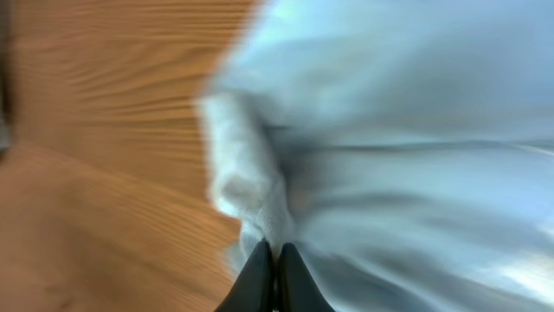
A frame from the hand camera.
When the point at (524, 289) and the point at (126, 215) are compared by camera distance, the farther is the point at (126, 215).
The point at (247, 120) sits 18 centimeters from the camera.
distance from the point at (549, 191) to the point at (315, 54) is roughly 14 centimeters
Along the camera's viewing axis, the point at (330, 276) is 18 centimeters out.
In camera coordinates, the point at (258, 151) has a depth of 18 centimeters.
